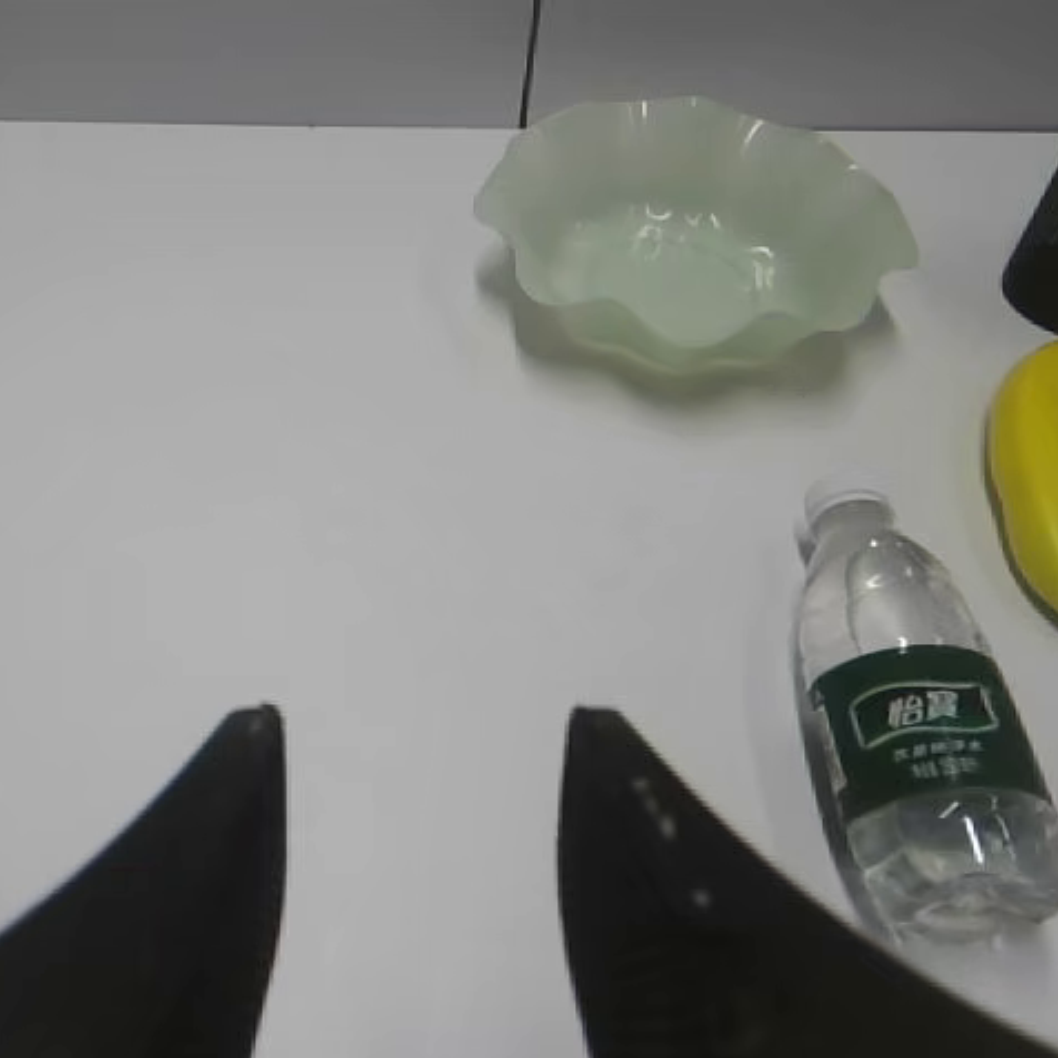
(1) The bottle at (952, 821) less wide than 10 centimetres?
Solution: yes
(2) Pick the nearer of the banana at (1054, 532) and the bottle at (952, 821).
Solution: the bottle
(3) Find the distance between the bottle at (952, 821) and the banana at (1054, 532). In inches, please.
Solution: 6.6 inches
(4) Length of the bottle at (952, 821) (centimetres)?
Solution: 17.6 centimetres
